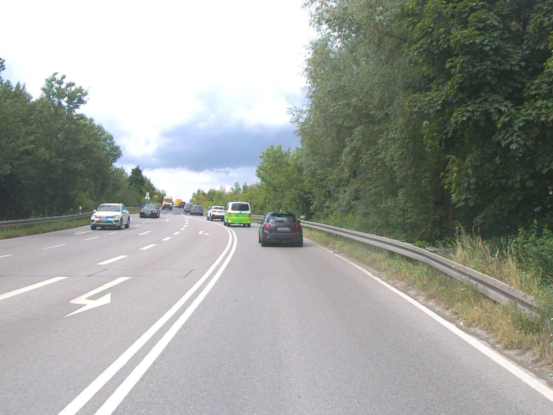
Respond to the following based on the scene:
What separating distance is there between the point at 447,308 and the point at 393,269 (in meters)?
5.22

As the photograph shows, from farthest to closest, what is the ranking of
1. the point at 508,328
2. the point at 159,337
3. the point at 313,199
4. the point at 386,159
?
1. the point at 313,199
2. the point at 386,159
3. the point at 159,337
4. the point at 508,328

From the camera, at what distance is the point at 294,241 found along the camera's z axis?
23530 mm

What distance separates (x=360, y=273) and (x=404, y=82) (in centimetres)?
631

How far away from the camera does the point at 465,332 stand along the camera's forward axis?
7271 mm

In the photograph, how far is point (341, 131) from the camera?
26501 millimetres

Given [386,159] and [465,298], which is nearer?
[465,298]

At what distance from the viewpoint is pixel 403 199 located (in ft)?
68.9

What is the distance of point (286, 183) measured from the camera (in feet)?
168

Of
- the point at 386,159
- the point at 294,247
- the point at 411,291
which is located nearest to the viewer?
the point at 411,291

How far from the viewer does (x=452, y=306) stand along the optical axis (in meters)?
8.84

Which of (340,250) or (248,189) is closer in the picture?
(340,250)

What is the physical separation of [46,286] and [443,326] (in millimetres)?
7910

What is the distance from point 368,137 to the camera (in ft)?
73.0

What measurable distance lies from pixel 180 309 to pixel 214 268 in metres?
6.51

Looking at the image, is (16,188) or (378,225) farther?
(16,188)

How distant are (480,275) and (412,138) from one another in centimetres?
1336

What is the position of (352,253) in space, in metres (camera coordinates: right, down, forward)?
(2.55, 1.48, 19.51)

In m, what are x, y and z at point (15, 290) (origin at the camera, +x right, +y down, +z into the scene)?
(-4.99, 1.50, 11.34)

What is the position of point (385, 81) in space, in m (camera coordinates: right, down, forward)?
(4.12, -4.56, 22.00)

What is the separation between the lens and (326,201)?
44.4m

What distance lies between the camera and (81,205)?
168 feet

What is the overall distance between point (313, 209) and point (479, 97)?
32420mm
